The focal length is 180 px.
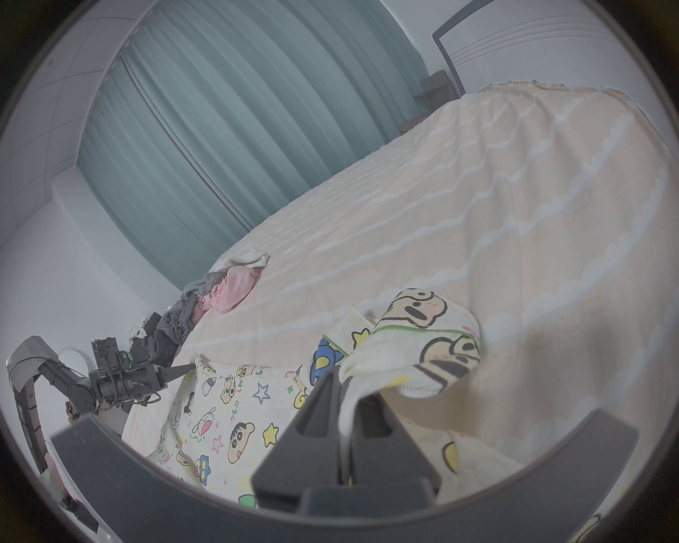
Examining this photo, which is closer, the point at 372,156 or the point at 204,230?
the point at 372,156

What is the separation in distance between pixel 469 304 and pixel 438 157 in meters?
0.33

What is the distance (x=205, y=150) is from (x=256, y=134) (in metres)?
0.44

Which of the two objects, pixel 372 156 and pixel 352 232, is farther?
pixel 372 156

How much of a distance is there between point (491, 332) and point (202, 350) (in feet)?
1.64

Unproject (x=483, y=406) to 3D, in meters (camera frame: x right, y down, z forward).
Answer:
(0.075, 0.070, 0.066)

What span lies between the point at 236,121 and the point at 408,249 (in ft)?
4.74

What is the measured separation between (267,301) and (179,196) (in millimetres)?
1689

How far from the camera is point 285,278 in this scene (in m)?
0.34

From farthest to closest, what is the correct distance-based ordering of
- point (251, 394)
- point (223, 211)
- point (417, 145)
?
point (223, 211), point (417, 145), point (251, 394)

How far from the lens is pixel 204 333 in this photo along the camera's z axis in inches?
16.04

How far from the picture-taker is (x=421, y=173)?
0.31 m

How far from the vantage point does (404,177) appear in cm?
33.6

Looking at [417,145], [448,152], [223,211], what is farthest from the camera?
[223,211]

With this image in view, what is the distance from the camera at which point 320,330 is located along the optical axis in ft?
0.64

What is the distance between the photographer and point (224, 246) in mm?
1546

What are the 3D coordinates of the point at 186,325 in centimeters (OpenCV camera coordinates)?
(-51.3, 17.8, 49.1)

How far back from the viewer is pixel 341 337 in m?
0.13

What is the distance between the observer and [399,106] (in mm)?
937

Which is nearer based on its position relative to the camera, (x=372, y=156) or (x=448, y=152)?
(x=448, y=152)

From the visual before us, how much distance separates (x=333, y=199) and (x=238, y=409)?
568 mm

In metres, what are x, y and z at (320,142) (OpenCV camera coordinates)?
(-0.124, -0.850, 1.049)

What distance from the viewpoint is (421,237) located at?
0.21 m
